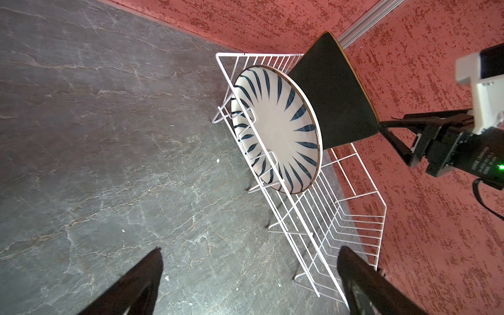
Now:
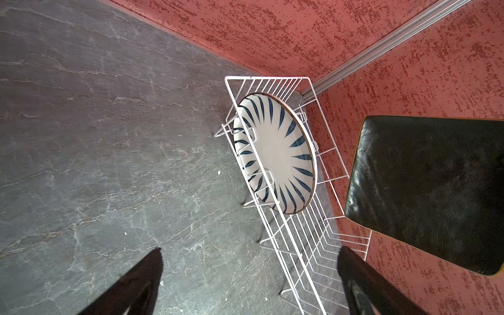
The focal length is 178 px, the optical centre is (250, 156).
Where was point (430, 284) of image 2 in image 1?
[452, 255]
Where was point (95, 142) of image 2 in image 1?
[80, 139]
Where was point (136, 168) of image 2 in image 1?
[127, 163]
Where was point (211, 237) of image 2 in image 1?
[215, 227]
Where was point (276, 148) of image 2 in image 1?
[277, 125]
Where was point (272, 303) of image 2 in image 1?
[287, 289]
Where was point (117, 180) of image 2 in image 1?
[108, 177]
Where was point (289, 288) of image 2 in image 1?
[303, 272]
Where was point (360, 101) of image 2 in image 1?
[362, 72]
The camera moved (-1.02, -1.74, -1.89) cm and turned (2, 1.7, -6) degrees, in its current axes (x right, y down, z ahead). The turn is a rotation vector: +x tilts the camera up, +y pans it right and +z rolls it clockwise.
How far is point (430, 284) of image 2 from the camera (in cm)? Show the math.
In image 1: (452, 255)
Lens distortion: small, but non-square pixels can throw off triangulation
Estimated depth ≈ 50.4 cm
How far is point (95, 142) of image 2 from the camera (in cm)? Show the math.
In image 1: (80, 139)
Lens distortion: small
Without the rotation = (80, 139) rotated by (-2, -1.7, 6) degrees = (73, 126)
Disparity in x = 73 − 95 = -22 px
Pixels from centre = 73 − 250 = -177 px
Depth = (focal length × move right − pixels from centre × move ahead) / disparity = (178 × (-1.02) − (-177) × (-1.89)) / (-22) = (-181.56 − 334.53) / (-22) = -516.09 / (-22) = 23.5 cm
